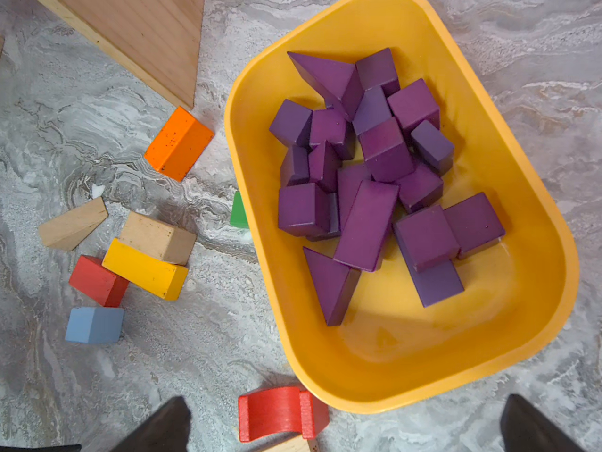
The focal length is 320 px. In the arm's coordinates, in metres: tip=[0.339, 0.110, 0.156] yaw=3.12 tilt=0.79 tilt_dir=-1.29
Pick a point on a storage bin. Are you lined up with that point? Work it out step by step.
Storage bin: at (426, 377)
Going straight down, the gripper lands at: (394, 372)
Gap right in the image: about 0.021 m
Gap up in the image: about 0.001 m
Image right, in the arm's axes = (cos(yaw), sin(yaw)) = (cos(3.12), sin(3.12)) = (-1.000, 0.022)
Image up, in the arm's axes = (-sin(yaw), cos(yaw)) = (-0.022, -1.000)
Move = gap right * image right + gap up * image up = 0.021 * (-1.000, 0.022) + 0.001 * (-0.022, -1.000) = (-0.021, -0.001) m
Goal = tip + move = (0.339, 0.110) + (-0.021, -0.001) = (0.318, 0.109) m
Distance to move = sqrt((-0.021)^2 + (-0.001)^2) = 0.021 m
Lined up (within 0.02 m)? 0.021 >= 0.02, so no
